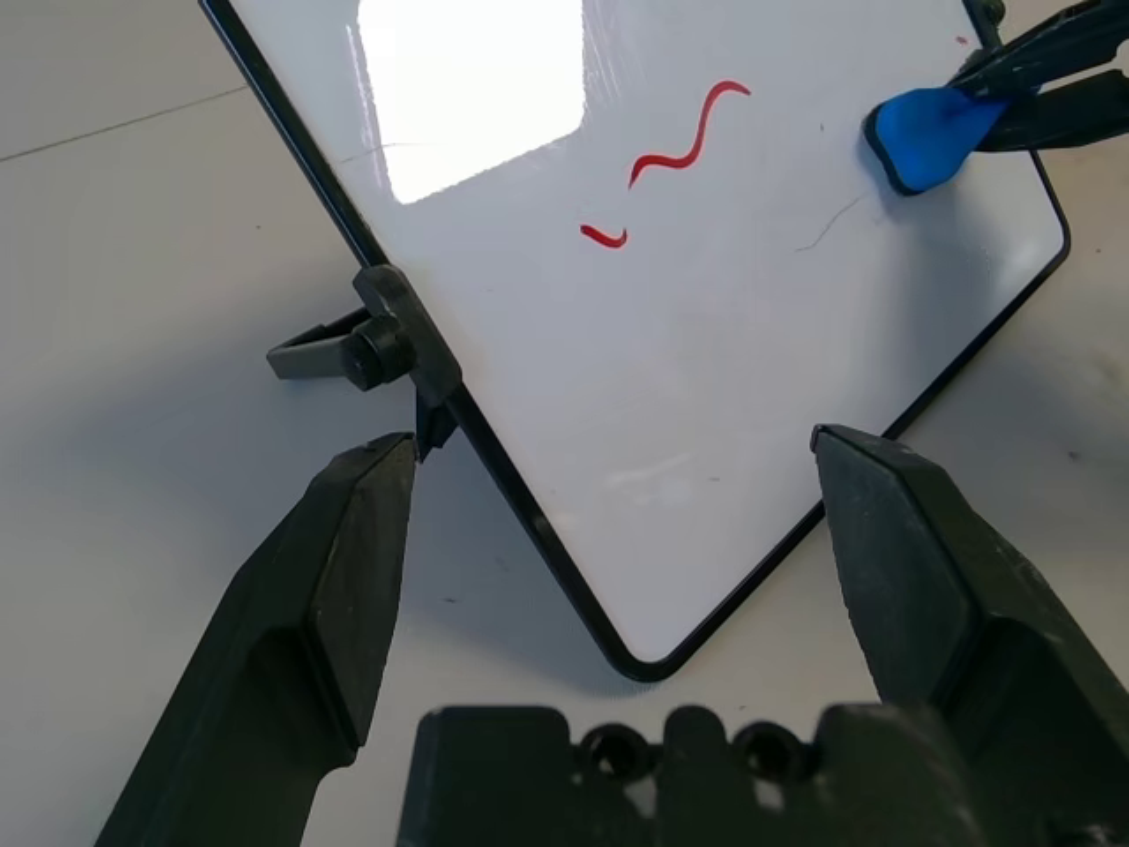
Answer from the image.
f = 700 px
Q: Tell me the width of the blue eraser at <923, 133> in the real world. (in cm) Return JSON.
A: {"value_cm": 1.6}
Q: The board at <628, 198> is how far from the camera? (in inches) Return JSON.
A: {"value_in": 3.9}
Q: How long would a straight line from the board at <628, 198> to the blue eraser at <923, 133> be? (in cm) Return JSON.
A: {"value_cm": 6.4}
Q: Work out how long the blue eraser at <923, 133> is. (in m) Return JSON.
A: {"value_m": 0.023}
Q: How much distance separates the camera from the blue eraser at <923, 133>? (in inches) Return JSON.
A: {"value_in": 4.9}
